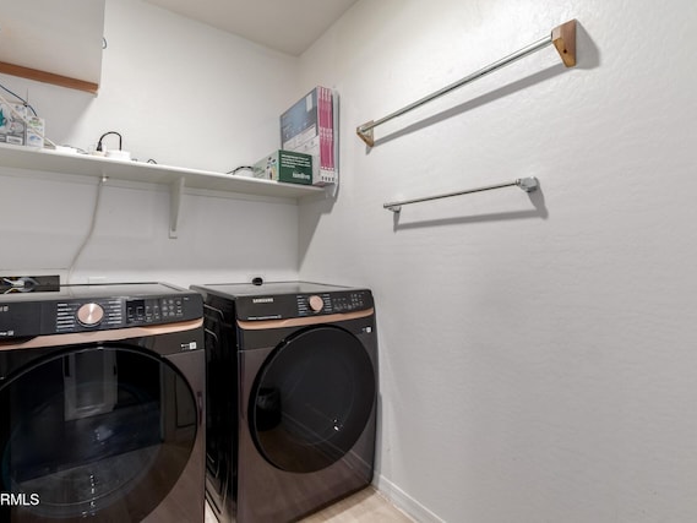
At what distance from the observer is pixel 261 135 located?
2.25 metres

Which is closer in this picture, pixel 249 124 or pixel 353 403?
pixel 353 403

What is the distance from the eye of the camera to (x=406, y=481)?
1.55 meters

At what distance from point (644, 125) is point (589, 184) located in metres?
0.17

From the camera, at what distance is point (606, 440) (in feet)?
3.18

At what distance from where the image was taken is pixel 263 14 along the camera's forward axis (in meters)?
1.96

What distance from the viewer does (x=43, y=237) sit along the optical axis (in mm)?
1606

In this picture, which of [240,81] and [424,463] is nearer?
[424,463]

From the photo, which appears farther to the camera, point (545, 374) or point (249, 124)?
point (249, 124)

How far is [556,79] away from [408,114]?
0.61 m

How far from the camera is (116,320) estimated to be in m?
1.06

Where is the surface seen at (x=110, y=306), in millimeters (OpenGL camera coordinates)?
(-713, -136, -1063)

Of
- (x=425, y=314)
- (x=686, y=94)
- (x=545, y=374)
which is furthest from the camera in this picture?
(x=425, y=314)

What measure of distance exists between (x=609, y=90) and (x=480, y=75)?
0.37 meters

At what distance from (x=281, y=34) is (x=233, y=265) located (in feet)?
4.63

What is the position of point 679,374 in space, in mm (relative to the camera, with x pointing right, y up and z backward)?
(774, -264, -848)

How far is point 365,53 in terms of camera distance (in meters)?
1.79

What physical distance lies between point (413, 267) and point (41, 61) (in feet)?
5.94

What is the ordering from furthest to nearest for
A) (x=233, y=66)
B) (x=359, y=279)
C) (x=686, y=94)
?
(x=233, y=66) → (x=359, y=279) → (x=686, y=94)

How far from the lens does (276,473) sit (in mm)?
1384

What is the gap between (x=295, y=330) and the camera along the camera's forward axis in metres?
1.41

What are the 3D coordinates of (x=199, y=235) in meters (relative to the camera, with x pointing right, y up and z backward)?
(-0.84, 0.15, -2.01)

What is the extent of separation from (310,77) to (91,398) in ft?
6.71
